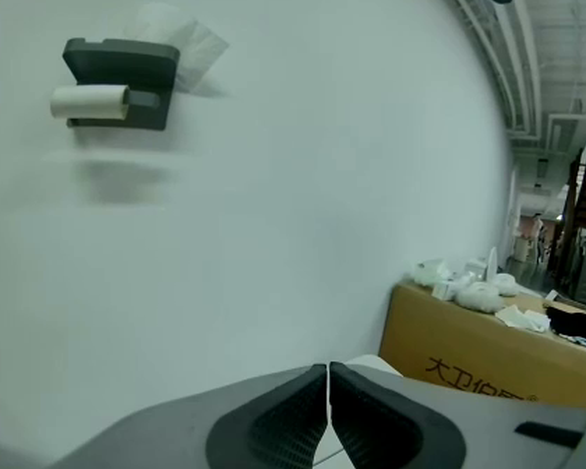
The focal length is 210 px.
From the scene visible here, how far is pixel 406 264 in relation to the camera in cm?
75.0

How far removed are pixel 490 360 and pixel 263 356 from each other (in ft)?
2.11

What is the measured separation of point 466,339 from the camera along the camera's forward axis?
18.04 inches

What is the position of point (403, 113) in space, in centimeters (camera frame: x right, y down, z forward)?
(36.7, -42.7, 62.9)

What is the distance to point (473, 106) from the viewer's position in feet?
3.43

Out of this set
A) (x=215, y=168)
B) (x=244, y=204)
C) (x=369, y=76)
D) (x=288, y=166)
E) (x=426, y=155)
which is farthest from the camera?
(x=426, y=155)

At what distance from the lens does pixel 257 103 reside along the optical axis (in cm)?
39.3

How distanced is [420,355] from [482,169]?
5.043 ft

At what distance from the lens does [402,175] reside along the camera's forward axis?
0.66 m

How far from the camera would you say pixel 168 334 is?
1.169 feet

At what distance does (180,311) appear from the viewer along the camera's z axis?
367 mm

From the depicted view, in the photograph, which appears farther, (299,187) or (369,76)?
(369,76)

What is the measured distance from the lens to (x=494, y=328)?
39.5 centimetres

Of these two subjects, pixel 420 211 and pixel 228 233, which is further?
pixel 420 211

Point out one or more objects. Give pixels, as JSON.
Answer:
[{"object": "toilet roll holder", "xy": [120, 77]}]

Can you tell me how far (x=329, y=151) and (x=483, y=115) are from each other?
1746mm

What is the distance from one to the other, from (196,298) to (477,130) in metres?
1.88

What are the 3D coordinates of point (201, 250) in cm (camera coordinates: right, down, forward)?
(-16.8, 2.7, 37.9)
